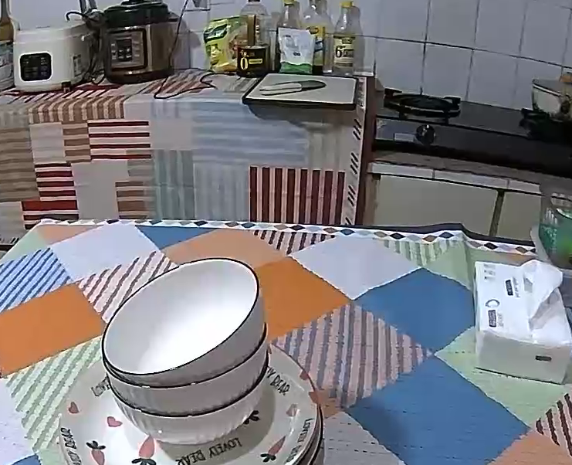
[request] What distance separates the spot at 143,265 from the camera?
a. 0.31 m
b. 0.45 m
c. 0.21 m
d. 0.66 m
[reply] d
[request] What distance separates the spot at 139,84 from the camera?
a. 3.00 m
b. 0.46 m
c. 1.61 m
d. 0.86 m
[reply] c
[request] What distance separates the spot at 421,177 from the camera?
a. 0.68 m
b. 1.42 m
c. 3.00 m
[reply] b
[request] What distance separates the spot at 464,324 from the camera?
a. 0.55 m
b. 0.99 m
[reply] a
